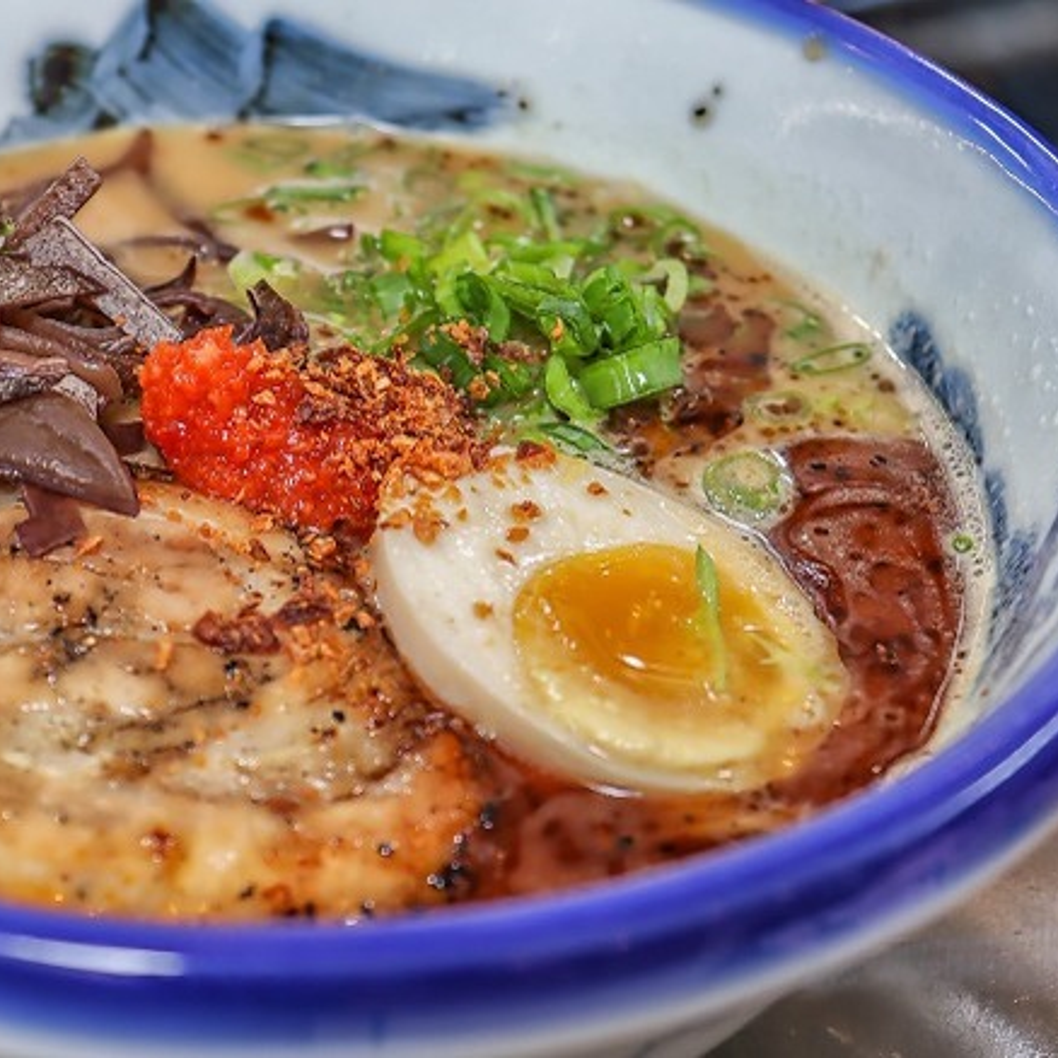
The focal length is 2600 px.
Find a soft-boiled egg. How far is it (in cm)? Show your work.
Position in the image: (602, 626)
Endpoints: (375, 535), (829, 718)
Apparent span = √((829 - 375)² + (718 - 535)²) = 489 px
True span ≈ 5.3 cm
Distance = focal length × true span / apparent span = 2600 × 5.3 / 489 = 28.2 cm
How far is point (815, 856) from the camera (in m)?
0.213
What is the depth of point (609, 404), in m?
0.326
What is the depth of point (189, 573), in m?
0.288
